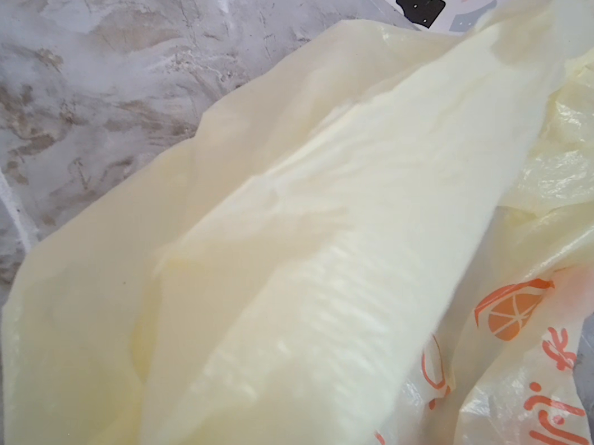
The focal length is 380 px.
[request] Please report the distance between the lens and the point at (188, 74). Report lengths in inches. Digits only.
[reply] 8.5
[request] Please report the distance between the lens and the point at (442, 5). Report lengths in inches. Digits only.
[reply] 19.6
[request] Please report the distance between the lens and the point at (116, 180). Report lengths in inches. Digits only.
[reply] 6.3
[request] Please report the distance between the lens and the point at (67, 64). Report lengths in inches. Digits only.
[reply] 6.5
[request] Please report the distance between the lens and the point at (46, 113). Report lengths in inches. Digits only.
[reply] 5.9
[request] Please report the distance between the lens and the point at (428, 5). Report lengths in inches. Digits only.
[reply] 19.6
